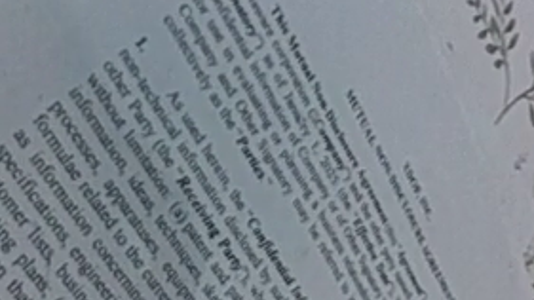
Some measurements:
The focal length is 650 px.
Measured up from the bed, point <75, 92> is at 0 centimeters.
